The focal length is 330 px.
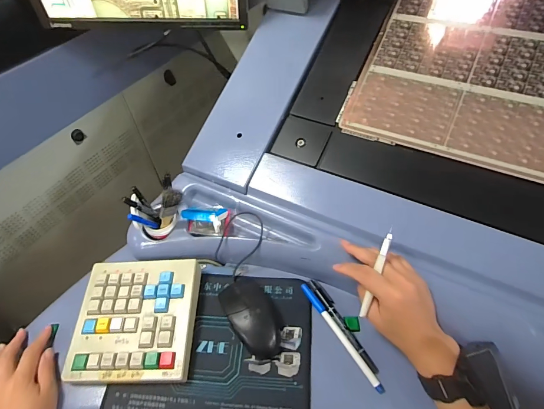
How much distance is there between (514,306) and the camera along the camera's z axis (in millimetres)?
382

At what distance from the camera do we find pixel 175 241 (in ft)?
1.698

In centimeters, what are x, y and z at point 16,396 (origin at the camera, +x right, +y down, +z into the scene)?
(-30.8, 23.2, 39.5)

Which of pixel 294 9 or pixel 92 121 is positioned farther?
pixel 92 121

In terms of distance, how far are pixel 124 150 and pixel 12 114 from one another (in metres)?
0.343

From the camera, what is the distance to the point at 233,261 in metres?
0.530

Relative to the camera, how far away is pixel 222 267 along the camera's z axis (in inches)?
20.74

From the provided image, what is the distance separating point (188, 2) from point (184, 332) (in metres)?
0.542

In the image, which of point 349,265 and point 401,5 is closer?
point 349,265

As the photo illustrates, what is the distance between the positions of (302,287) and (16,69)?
661 mm

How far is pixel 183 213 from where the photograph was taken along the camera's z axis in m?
0.492

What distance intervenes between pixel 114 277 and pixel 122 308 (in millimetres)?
52

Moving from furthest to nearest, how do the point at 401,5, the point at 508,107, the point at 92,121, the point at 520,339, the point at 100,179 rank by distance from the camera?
the point at 100,179, the point at 92,121, the point at 401,5, the point at 508,107, the point at 520,339

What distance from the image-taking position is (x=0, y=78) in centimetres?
60.1

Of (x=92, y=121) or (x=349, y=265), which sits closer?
(x=349, y=265)

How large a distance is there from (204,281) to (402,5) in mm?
551

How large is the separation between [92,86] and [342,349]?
0.767 metres

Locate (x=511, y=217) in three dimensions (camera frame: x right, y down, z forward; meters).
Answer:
(0.323, 0.018, 0.458)

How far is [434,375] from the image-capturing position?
1.224 feet

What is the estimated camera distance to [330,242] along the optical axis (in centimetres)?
47.0

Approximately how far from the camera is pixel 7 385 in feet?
1.320

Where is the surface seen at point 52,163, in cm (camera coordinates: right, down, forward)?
(-53.6, -10.0, 80.0)

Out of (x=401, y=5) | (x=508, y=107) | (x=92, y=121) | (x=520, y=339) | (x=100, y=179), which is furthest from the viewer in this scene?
(x=100, y=179)
